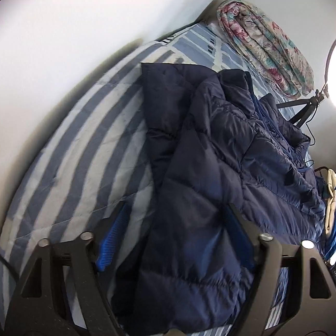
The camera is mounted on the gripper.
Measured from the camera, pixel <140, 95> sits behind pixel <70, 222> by 64 millimetres.
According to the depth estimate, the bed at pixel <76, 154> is 104 millimetres from the camera.
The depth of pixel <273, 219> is 135 millimetres.
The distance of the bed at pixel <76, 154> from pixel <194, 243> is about 104 millimetres.
